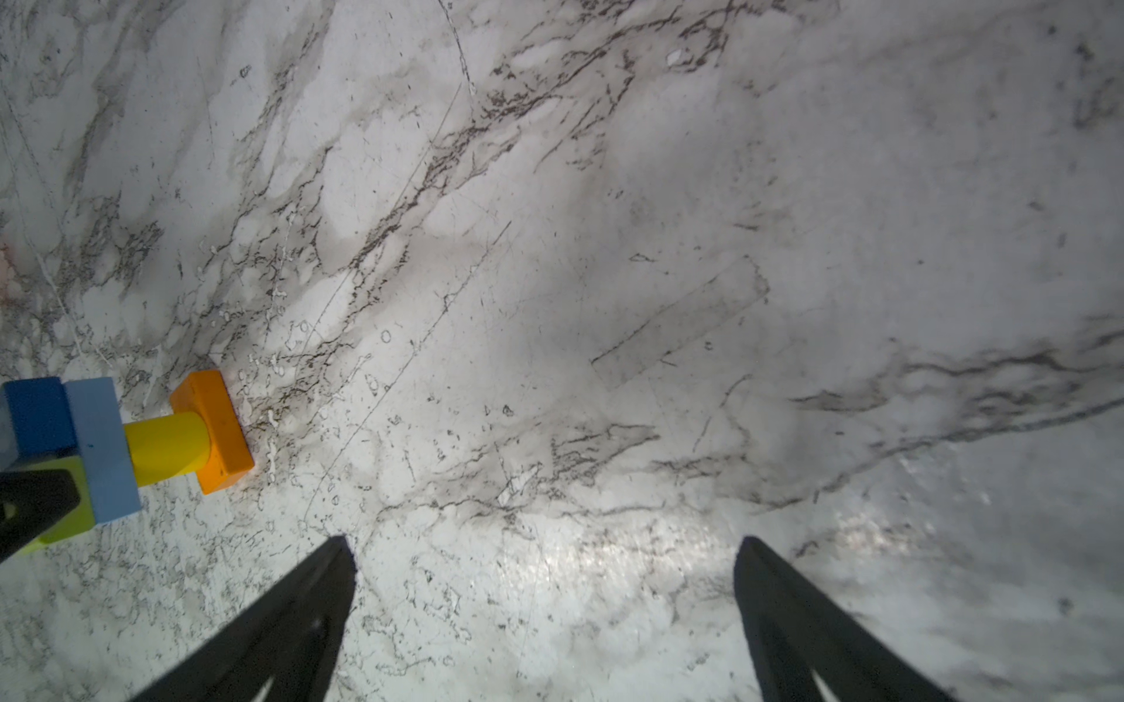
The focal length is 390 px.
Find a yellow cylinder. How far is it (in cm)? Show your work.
Position in the image: (170, 442)
Opposite edges: (163, 417), (176, 476)
Size in the image = sqrt((176 - 163)^2 + (476 - 417)^2) = 60 px
Physical size ≈ 2.8 cm
Distance = focal length * physical size / size in the image = 390 * 2.8 / 60 = 18.2 cm
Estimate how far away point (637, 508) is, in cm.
13.3
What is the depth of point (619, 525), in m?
0.136
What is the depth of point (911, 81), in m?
0.098
